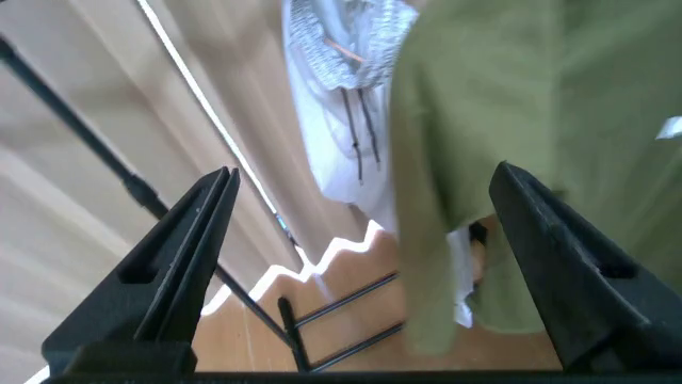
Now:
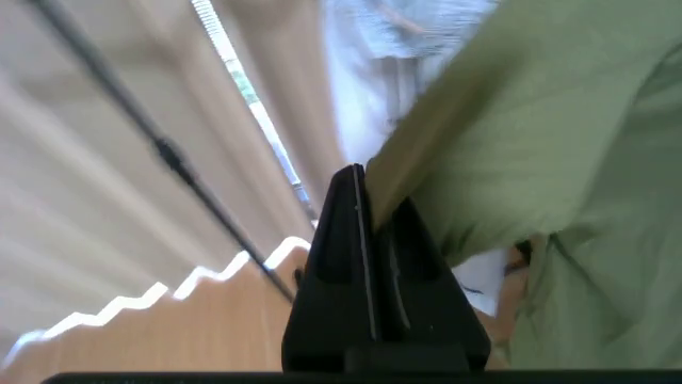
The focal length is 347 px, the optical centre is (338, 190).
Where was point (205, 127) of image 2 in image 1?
[179, 162]
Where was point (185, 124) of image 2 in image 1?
[160, 160]
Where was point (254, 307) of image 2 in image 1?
[240, 340]
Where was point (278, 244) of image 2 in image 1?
[263, 274]
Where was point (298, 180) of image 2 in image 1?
[275, 209]
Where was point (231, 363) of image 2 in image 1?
out of view
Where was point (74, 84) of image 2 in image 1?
[47, 129]
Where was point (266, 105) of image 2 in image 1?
[238, 137]
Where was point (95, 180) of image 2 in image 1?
[71, 221]
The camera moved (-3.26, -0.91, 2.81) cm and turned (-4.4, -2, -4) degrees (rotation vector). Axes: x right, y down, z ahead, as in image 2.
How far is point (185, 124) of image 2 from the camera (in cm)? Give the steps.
Same point in image 1: (160, 160)
Lens distortion: small
Without the rotation = (160, 160) rotated by (4.4, 2, 4) degrees = (177, 122)
Disparity in x = 177 − 185 = -8 px, too small to triangulate
Depth ≈ 73.5 cm
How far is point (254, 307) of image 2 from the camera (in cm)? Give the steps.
Same point in image 1: (240, 340)
Lens distortion: small
Without the rotation = (240, 340) rotated by (4.4, 2, 4) degrees = (247, 302)
Disparity in x = 247 − 254 = -7 px, too small to triangulate
Depth ≈ 117.9 cm
